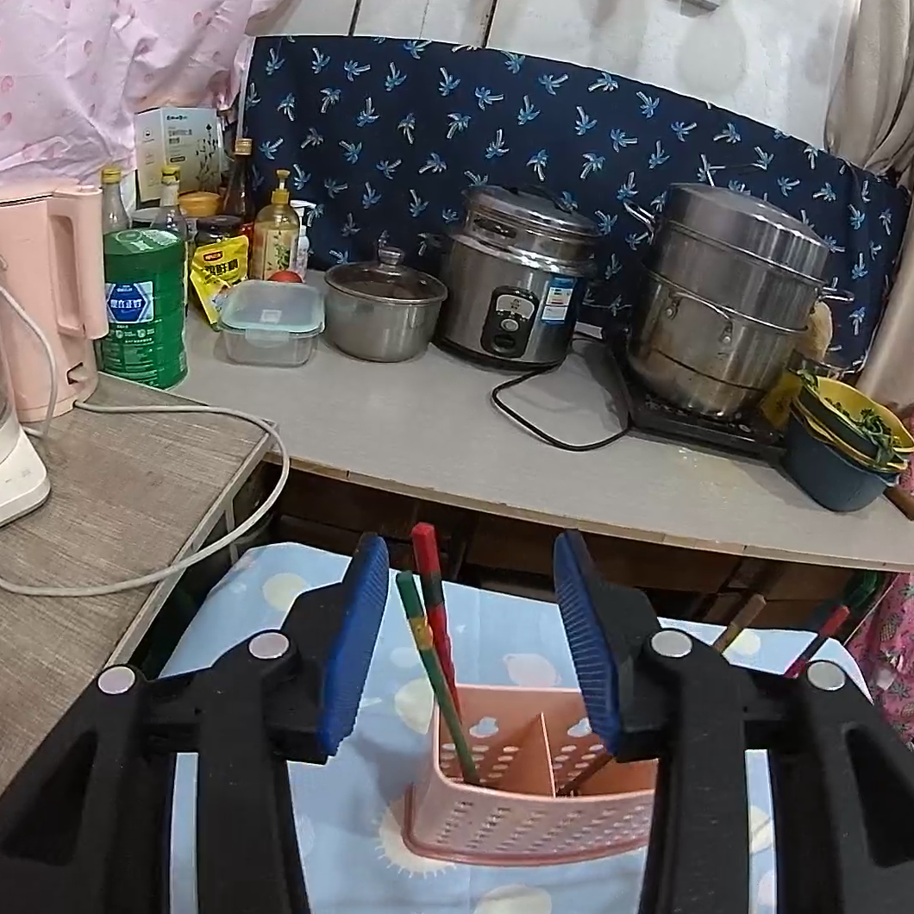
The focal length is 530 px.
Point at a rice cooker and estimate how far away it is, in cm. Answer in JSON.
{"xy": [522, 259], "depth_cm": 74.7}
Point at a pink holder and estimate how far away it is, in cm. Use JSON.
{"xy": [532, 742], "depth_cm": 25.3}
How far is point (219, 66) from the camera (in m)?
0.77
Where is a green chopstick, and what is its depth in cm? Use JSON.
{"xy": [407, 586], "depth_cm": 20.5}
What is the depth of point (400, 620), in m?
0.44
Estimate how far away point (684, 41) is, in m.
0.86
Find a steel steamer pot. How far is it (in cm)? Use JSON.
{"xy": [733, 272], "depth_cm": 63.9}
